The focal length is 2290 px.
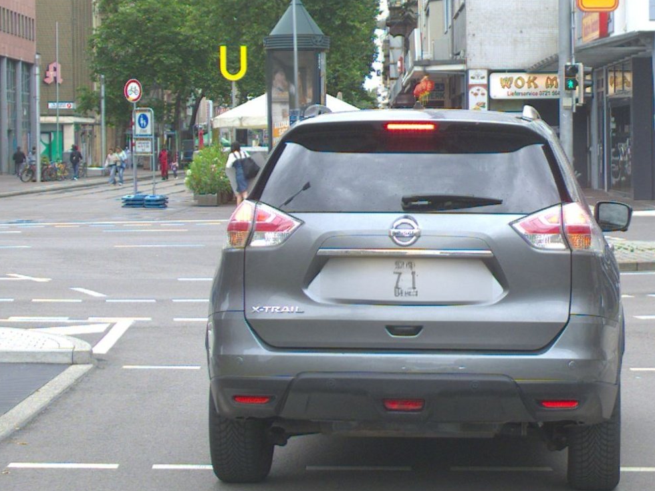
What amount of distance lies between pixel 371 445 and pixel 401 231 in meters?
0.93

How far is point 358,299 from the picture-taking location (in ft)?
30.1

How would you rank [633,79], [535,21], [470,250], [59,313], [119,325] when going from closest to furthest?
1. [470,250]
2. [119,325]
3. [59,313]
4. [633,79]
5. [535,21]

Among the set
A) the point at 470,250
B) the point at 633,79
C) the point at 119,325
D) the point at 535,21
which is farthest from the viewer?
the point at 535,21

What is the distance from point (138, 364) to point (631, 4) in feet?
119

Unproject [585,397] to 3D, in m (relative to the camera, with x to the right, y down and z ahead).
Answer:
(1.03, 0.60, 9.14)

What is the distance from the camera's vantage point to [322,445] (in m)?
9.69

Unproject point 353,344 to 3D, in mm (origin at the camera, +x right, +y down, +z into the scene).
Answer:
(103, 393, 9158)

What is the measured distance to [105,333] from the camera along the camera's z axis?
60.0 ft

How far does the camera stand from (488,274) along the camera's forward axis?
9.17m

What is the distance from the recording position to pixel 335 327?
9.20 m

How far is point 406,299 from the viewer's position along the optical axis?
9.15m

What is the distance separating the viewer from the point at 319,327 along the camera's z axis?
9.14m

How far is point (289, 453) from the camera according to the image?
32.9 ft

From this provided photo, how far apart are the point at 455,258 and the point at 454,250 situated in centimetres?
4

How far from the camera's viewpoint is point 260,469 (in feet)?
32.1

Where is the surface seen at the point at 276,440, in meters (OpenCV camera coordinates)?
(-0.21, 0.80, 9.45)

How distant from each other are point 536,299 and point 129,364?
721 centimetres

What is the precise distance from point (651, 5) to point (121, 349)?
34301mm

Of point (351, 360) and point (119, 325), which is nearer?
point (351, 360)

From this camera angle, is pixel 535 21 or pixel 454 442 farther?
pixel 535 21

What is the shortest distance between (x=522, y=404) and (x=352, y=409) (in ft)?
2.25
